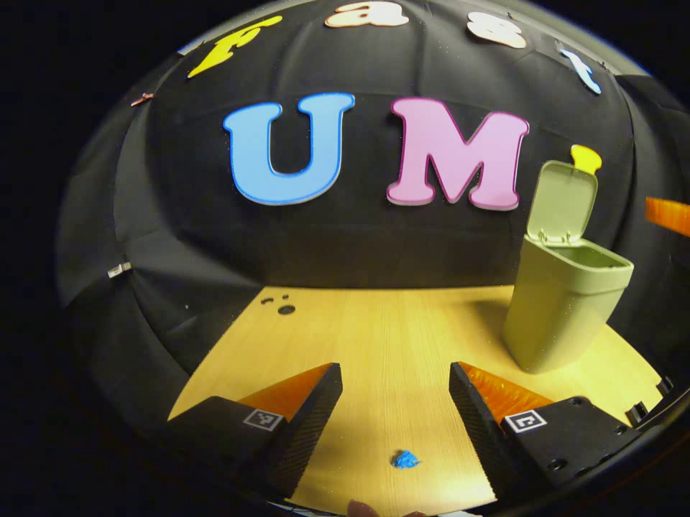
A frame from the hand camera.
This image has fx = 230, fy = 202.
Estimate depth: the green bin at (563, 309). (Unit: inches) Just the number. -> 9.0
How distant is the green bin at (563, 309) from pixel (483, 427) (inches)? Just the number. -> 13.1
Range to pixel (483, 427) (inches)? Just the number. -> 2.2
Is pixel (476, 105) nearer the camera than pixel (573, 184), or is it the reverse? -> pixel (573, 184)
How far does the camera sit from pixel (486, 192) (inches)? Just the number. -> 17.6
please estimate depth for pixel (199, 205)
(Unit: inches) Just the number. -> 21.5
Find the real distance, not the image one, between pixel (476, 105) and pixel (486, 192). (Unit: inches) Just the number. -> 9.9
